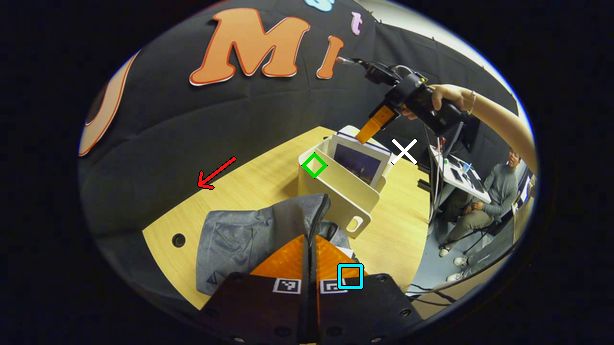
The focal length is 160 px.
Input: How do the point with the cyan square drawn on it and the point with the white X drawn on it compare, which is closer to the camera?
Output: point with the cyan square drawn on it
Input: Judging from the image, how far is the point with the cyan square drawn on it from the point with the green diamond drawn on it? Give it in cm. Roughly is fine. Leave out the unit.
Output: 39
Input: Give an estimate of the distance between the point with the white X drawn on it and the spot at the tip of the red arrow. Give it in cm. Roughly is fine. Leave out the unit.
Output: 153
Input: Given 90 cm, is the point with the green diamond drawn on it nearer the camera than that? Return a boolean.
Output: true
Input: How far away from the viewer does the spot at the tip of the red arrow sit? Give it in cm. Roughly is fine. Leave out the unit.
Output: 46
